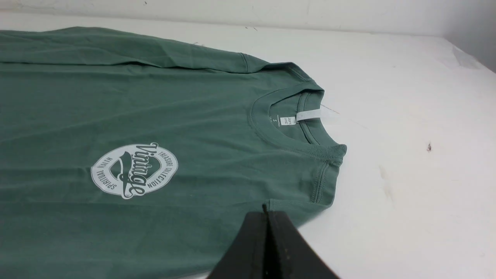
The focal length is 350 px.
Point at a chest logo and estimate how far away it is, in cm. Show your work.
Location: (133, 171)
Edges: (96, 184), (173, 155)
Size in the image = √((173 - 96)² + (184 - 155)²) = 82 px
True size ≈ 8.0 cm
Distance = focal length · true size / size in the image = 350 · 8.0 / 82 = 34.1 cm
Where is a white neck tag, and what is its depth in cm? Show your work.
Location: (309, 114)
Edges: (295, 117), (320, 113)
Size in the image = √((320 - 295)² + (117 - 113)²) = 25 px
True size ≈ 3.5 cm
Distance = focal length · true size / size in the image = 350 · 3.5 / 25 = 49.0 cm
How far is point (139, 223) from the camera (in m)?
0.297
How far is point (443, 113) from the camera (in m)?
0.500
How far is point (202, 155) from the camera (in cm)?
38.4
